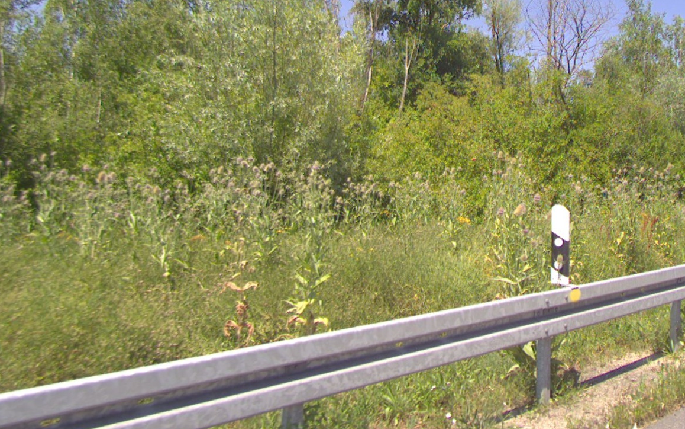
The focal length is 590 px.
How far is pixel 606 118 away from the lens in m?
22.6

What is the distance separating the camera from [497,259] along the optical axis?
6.65m

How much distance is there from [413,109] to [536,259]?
13.6 metres

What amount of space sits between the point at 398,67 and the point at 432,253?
15.7 metres

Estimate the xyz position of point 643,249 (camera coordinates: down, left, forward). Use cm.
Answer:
(47, -411, 762)

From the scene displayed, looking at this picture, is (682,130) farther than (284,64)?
Yes

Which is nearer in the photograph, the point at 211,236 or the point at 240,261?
the point at 240,261

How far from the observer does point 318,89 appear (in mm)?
10626

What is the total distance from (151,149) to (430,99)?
8.86 m

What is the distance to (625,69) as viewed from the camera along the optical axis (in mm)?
29971

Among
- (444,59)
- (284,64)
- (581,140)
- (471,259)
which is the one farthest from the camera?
(444,59)

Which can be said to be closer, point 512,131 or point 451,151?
point 451,151

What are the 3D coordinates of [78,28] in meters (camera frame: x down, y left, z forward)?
(-5.07, 7.36, 17.30)

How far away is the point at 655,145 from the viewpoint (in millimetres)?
23101

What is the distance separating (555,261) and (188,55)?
7838 millimetres

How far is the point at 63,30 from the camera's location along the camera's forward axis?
17.0 metres

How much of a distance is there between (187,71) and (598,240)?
8058 mm

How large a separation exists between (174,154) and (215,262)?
5.16 meters

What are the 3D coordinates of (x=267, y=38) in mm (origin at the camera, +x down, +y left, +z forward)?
(-3052, 1325, 10655)

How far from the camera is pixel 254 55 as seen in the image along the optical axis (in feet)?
40.8

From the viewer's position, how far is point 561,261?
6.92 m

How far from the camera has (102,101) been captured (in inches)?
612

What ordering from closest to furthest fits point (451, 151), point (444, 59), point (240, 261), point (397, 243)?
point (240, 261)
point (397, 243)
point (451, 151)
point (444, 59)
